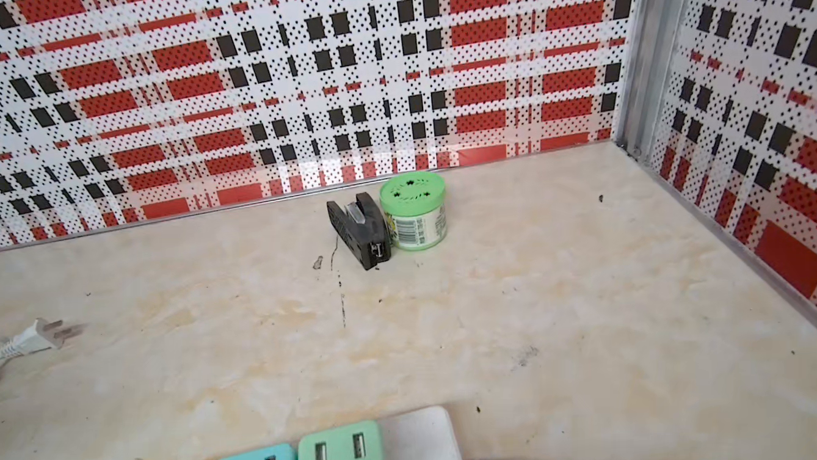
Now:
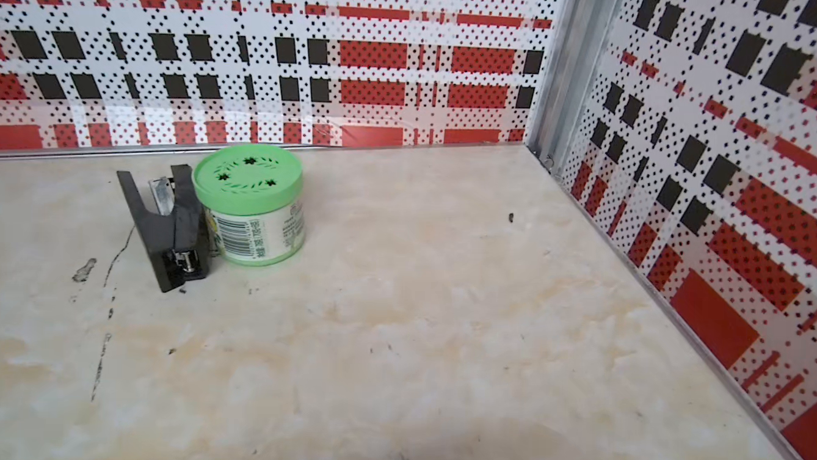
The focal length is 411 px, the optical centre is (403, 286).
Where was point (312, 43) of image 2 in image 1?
[434, 95]
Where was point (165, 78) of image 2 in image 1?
[336, 138]
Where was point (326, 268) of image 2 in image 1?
[464, 247]
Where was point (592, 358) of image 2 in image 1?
[669, 286]
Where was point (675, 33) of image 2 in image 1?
[731, 31]
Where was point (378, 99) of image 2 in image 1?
[484, 126]
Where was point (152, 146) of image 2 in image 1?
[328, 186]
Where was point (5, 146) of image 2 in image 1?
[241, 199]
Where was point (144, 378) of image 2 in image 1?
[368, 315]
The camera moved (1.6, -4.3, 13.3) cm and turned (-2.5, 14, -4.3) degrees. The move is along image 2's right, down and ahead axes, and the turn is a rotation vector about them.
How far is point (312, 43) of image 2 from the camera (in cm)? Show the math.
Match in image 1: (434, 95)
Lens distortion: small, but non-square pixels can throw off triangulation
Depth: about 39.9 cm
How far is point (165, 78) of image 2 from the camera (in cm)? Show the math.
Match in image 1: (336, 138)
Lens distortion: small, but non-square pixels can throw off triangulation
Depth: about 39.9 cm
